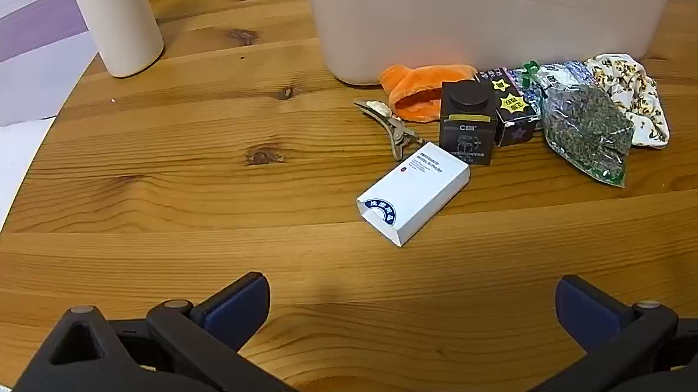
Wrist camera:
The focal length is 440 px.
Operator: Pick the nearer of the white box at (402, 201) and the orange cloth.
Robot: the white box
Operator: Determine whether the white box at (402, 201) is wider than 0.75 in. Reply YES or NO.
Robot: YES
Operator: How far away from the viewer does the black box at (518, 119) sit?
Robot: 10 in
